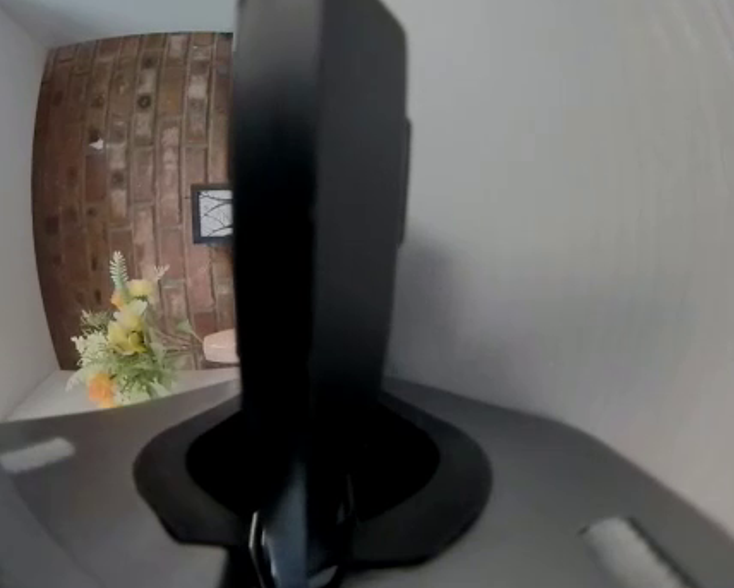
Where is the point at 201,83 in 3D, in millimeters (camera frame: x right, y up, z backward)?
(-336, 437, -360)

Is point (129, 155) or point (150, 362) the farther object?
point (129, 155)

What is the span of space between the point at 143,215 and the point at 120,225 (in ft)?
0.183

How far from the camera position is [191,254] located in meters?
0.462

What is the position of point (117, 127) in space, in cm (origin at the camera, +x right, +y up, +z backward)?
(-50.3, 32.6, -30.9)

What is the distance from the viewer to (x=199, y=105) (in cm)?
37.6

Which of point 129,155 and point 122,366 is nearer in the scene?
point 122,366

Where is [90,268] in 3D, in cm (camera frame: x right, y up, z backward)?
(-57.9, 2.8, -36.4)

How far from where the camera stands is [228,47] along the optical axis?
13.98 inches

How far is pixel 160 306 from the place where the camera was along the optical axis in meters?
0.459

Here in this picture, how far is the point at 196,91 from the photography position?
362mm

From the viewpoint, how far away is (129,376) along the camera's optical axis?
0.234 m

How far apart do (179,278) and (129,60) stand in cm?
51.1

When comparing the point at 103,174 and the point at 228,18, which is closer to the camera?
the point at 228,18

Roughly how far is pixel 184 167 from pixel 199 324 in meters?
0.350

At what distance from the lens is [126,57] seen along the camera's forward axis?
10.17 inches

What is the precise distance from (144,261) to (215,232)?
0.665 feet

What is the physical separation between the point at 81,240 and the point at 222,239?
0.344 meters

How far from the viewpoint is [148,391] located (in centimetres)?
25.2

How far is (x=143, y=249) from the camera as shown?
1.350 ft

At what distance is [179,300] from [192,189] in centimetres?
25.4
